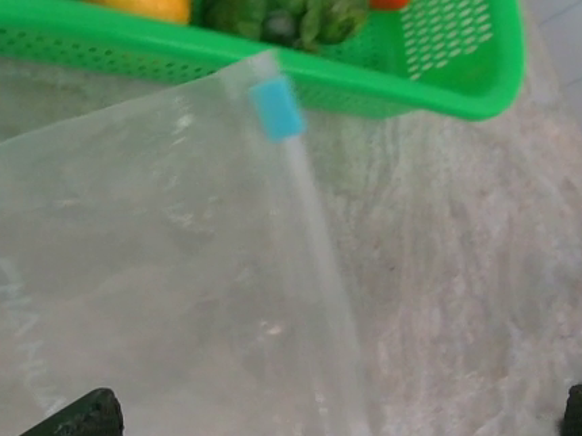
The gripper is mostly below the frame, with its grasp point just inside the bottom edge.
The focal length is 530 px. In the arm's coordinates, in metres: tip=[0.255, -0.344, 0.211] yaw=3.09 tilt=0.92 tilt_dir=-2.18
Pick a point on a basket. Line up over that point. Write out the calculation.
Basket: at (447, 54)
Where the gripper would land: (105, 389)
Gap right in the image ≈ 0.200 m
Gap up in the image ≈ 0.229 m
Image right, in the arm's axes = (cos(yaw), sin(yaw)) = (cos(3.09), sin(3.09)) = (-0.999, 0.052)
Image up, in the arm's axes = (-sin(yaw), cos(yaw)) = (-0.052, -0.999)
Move = gap right · image right + gap up · image up = 0.200 · (-0.999, 0.052) + 0.229 · (-0.052, -0.999) = (-0.212, -0.218) m
New position = tip + move = (0.255, -0.344) + (-0.212, -0.218) = (0.043, -0.562) m
Length of the move = √((-0.212)² + (-0.218)²) = 0.304 m
Lined up to begin with (within 0.02 m)? 0.304 ≥ 0.02, so no
